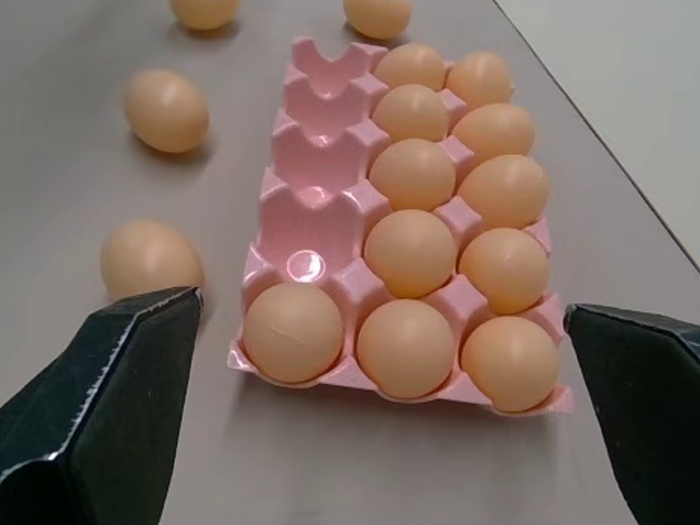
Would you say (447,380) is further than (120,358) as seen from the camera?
Yes

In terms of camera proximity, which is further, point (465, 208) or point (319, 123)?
point (319, 123)

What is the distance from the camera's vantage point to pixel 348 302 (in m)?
0.241

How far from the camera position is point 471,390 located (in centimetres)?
22.4

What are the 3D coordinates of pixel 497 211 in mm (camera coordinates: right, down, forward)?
(70, -24, 287)

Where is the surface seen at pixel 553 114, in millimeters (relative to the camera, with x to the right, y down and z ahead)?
(134, -98, 398)

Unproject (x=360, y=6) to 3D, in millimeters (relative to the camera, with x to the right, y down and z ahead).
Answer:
(7, -170, 401)

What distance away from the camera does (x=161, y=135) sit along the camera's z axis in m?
0.300

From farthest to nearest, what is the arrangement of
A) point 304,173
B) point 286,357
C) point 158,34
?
point 158,34 > point 304,173 > point 286,357

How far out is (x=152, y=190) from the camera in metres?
0.301

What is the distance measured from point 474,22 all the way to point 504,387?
32.6 centimetres

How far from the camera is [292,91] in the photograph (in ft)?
1.071

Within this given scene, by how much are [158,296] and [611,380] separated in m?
0.068

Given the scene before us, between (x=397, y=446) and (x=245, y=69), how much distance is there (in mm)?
252

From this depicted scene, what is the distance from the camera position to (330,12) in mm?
430

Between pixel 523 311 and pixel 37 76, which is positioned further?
pixel 37 76

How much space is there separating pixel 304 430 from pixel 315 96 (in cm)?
18.6

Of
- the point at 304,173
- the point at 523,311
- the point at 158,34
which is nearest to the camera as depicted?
the point at 523,311

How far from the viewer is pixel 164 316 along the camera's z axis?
0.267 ft

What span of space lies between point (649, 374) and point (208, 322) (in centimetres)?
20.9

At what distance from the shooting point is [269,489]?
0.217 m

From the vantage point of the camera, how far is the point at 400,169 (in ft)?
0.914

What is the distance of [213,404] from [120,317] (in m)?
0.172
